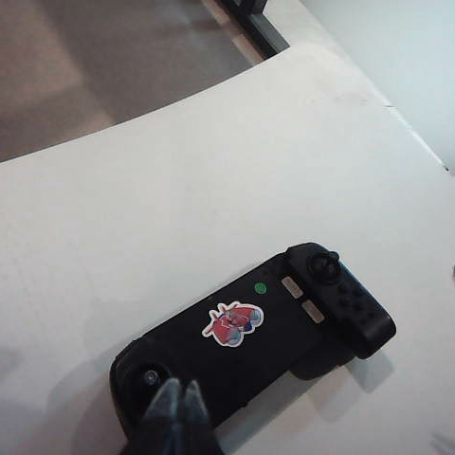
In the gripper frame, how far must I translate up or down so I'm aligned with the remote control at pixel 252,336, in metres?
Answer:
You'd move 0.15 metres down.
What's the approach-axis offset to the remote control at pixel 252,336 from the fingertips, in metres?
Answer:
It's 0.18 metres.
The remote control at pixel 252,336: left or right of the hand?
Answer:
I'm going with right.
